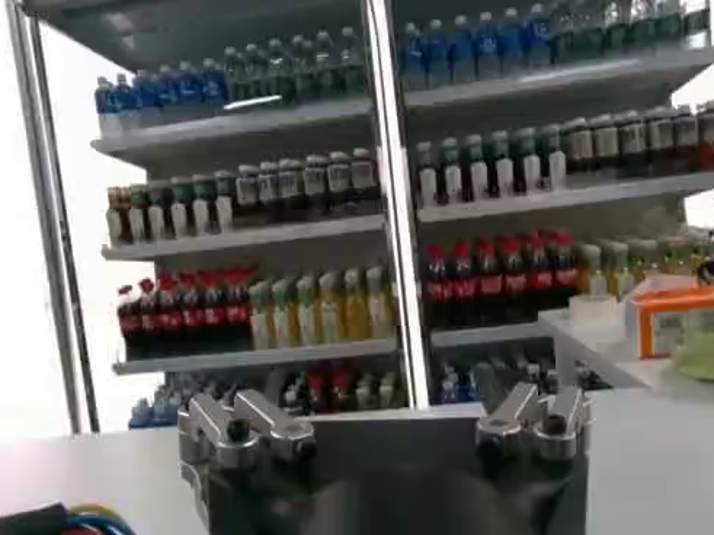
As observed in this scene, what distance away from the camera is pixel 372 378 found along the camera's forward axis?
1513mm

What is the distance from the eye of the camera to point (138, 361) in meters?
1.467

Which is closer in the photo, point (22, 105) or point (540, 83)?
point (540, 83)

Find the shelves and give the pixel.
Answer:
(378,218)

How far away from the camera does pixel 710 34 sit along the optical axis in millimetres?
1334

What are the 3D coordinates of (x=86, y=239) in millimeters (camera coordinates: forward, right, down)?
(2190, -1218, -127)

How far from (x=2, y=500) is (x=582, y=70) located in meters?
1.534

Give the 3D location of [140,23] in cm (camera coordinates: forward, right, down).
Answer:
(145.1, -64.4, -72.3)

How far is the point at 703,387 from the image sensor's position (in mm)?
598

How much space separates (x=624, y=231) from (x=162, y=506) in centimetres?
162.6

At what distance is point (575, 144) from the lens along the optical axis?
133.7 centimetres

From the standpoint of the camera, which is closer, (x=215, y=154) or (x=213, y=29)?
(x=213, y=29)

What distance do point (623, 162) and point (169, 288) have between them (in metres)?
1.395

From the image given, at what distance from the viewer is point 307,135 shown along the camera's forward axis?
157.8cm

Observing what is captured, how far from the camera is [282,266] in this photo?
1759 millimetres

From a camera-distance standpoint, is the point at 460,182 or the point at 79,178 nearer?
the point at 460,182

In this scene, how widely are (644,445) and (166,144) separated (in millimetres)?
1485

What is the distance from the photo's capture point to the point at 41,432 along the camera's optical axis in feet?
7.476
